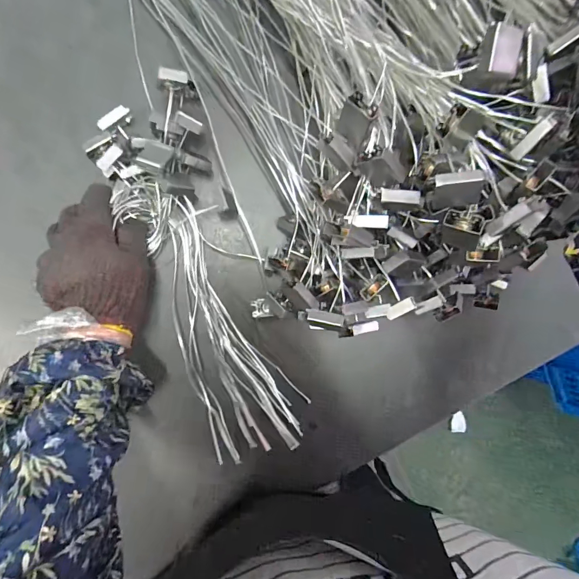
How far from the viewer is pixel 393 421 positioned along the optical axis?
19.03 inches

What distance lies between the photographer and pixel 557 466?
106.8 cm

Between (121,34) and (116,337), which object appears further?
(121,34)

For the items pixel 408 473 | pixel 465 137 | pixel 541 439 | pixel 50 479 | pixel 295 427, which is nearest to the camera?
pixel 50 479

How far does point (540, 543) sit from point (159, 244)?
1.364 meters

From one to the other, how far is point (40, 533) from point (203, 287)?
25.2 centimetres

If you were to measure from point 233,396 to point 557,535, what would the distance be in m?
1.204

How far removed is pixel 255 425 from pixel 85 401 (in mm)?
204

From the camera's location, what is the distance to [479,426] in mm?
1154

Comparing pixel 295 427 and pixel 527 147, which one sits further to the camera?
pixel 295 427

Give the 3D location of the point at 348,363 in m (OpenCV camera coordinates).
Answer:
(0.071, 0.088, 0.479)

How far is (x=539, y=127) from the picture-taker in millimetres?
292

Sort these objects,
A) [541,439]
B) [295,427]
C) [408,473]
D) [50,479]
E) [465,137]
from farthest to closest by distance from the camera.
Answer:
[408,473] → [541,439] → [295,427] → [465,137] → [50,479]

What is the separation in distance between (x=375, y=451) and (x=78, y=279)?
0.373m

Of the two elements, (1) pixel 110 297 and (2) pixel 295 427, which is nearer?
(1) pixel 110 297

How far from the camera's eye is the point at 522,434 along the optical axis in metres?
1.114

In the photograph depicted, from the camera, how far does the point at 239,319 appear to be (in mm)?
461

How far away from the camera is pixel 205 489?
1.499ft

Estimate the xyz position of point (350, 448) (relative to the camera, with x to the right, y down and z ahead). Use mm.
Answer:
(73, 190, 478)

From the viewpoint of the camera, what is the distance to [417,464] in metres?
1.213

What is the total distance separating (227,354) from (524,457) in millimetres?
1058

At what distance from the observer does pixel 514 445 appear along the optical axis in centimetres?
112.8

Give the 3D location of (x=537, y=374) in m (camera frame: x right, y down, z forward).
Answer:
(0.582, 0.200, 0.939)
